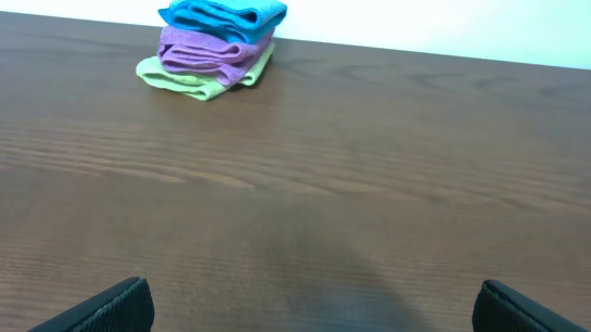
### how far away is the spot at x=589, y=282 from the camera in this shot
270 millimetres

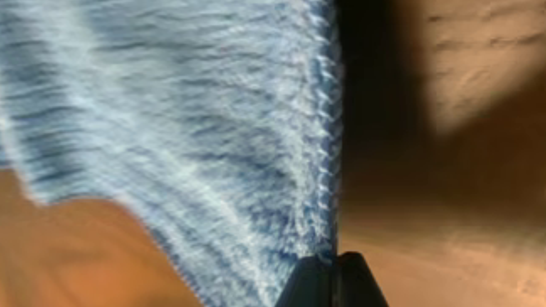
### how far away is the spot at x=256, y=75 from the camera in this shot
115 millimetres

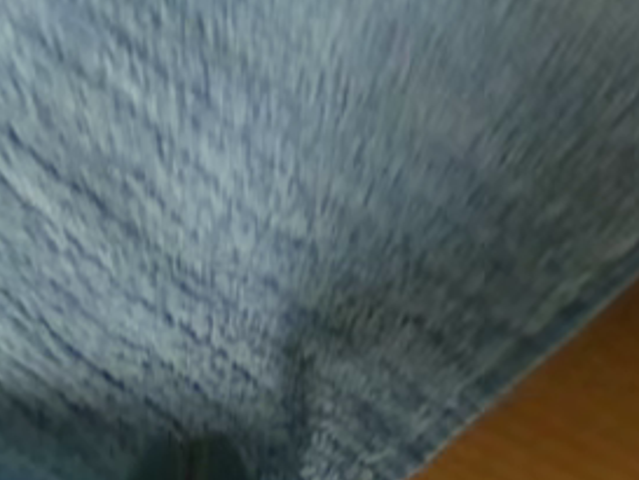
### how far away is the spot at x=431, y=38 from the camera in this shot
105 millimetres

